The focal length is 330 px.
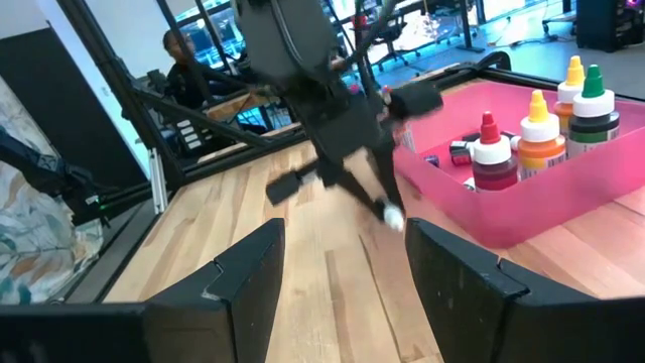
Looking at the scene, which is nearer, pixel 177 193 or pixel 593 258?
pixel 593 258

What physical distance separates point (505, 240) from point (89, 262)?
3.500 meters

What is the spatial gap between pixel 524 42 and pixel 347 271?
411.9 centimetres

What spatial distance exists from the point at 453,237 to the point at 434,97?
22.5 cm

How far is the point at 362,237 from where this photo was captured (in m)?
0.377

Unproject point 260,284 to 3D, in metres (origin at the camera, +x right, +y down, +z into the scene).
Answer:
(-0.014, 0.024, 0.076)

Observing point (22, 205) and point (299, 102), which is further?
point (22, 205)

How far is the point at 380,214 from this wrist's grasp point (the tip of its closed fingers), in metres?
0.219

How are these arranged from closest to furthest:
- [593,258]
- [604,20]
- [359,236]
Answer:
[593,258] → [359,236] → [604,20]

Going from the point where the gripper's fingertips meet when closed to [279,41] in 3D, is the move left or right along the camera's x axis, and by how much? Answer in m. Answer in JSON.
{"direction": "left", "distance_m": 0.040}

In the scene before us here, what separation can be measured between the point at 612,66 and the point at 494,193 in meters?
2.922

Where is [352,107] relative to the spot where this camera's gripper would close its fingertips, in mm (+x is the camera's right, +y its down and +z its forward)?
(12, -75, 139)

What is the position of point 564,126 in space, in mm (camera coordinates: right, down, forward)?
(227, -52, 303)

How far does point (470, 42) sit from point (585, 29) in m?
1.124

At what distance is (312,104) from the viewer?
27.4 cm

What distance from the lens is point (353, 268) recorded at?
13.31 inches

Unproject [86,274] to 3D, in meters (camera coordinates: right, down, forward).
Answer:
(-1.979, 0.775, 2.729)

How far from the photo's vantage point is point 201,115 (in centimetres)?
77.9

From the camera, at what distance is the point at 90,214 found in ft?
2.642

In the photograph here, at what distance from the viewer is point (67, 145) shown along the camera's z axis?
132.62 inches

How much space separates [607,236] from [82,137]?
4.194 metres

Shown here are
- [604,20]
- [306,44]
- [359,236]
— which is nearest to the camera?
[306,44]

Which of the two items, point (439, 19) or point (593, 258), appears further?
point (439, 19)

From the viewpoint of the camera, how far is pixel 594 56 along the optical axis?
8.401ft

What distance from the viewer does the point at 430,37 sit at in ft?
12.414

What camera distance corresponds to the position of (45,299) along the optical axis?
97.38 inches

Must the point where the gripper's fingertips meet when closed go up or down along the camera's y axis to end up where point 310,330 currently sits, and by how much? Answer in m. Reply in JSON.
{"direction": "down", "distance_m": 0.112}
